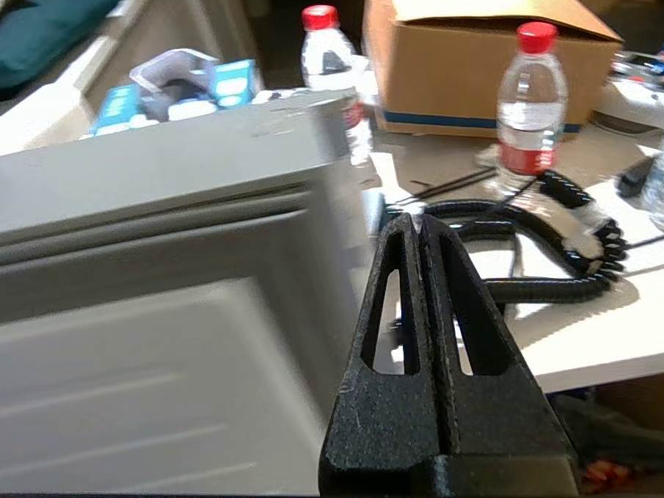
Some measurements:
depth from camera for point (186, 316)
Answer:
Approximately 192 mm.
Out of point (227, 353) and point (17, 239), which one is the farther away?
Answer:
Point (227, 353) is further.
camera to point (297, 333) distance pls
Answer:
Its depth is about 211 mm.
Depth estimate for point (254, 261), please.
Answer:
Roughly 181 mm.
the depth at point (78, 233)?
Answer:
Somewhere near 172 mm.
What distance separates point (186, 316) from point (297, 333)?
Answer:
Straight line: 47 mm.
